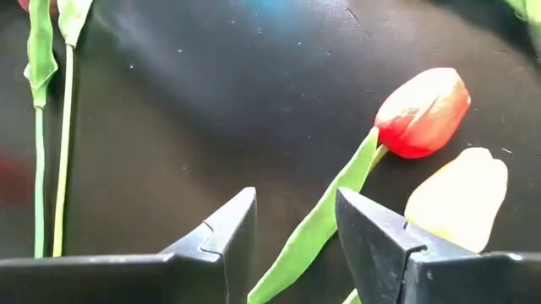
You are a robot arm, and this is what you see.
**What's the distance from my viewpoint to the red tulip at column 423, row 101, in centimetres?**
11.8 cm

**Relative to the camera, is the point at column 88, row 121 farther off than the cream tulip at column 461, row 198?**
Yes

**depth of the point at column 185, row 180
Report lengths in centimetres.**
17.0 cm

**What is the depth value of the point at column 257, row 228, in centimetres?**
14.7 cm

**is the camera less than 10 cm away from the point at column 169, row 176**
No

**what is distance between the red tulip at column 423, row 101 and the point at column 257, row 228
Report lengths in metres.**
0.101 m

